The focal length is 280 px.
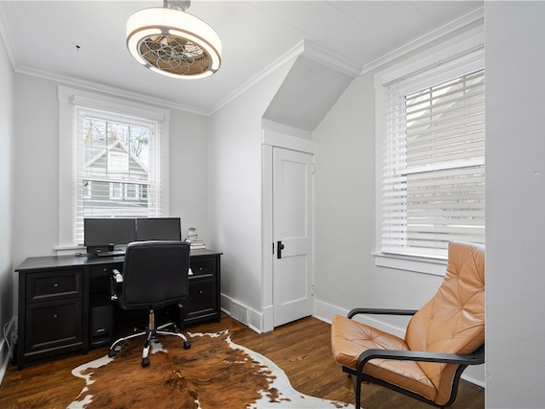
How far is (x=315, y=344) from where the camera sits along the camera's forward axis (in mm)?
2639

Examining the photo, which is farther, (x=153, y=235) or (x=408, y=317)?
(x=153, y=235)

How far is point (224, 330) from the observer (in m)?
2.94

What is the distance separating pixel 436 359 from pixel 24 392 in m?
2.59

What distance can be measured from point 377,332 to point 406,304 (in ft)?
1.97

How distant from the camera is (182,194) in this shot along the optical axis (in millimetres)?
3788

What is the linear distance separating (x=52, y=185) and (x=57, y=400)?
2.07 metres

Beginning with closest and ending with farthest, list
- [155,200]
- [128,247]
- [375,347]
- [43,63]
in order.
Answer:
[375,347] < [128,247] < [43,63] < [155,200]

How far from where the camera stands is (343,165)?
3012 mm

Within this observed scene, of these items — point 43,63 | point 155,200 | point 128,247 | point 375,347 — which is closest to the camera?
point 375,347

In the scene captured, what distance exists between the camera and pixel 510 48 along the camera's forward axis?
674mm

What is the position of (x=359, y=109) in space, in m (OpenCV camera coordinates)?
(0.89, -0.97, 2.88)

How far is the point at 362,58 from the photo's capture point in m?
2.70

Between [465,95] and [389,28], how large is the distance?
31.4 inches

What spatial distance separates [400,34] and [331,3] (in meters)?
0.72

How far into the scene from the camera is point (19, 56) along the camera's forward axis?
8.58ft

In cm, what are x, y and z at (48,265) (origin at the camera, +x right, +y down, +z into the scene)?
(-188, 51, 236)

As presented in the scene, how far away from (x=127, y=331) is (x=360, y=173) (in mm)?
2878

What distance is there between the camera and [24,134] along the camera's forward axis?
2.82 metres

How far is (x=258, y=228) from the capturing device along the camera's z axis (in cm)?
298

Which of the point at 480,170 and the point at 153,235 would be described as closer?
the point at 480,170

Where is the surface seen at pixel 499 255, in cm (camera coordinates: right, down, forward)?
(55, 12, 69)

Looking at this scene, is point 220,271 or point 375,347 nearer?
point 375,347
